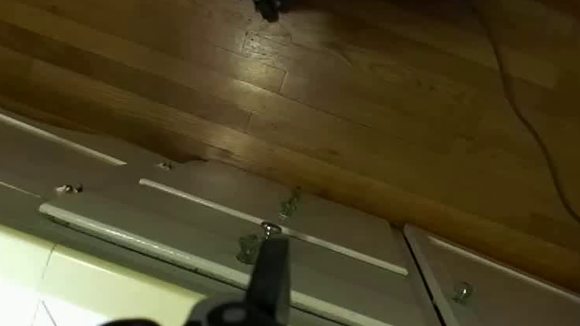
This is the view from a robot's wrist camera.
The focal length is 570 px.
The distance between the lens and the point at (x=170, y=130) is 4.9 feet.
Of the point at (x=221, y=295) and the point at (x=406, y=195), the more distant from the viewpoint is the point at (x=406, y=195).
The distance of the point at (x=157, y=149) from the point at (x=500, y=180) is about 2.8 feet.
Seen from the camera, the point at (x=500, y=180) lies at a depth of 4.5 feet.
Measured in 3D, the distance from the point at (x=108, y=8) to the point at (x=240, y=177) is 1.8 feet.
